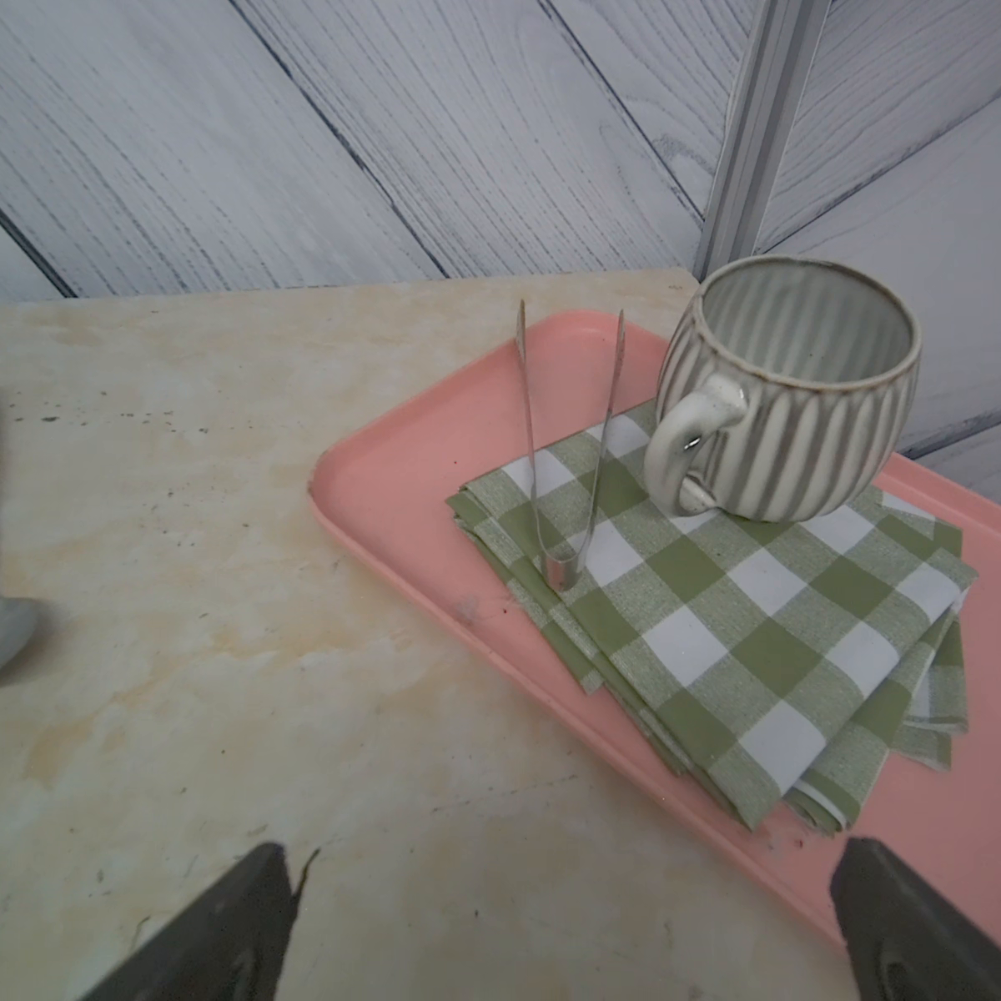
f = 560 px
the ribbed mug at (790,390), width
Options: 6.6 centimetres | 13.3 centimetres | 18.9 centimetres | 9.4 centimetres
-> 9.4 centimetres
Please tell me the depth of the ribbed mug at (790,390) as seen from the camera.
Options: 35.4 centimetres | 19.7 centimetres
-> 19.7 centimetres
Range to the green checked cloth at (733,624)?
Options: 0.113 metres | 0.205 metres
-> 0.205 metres
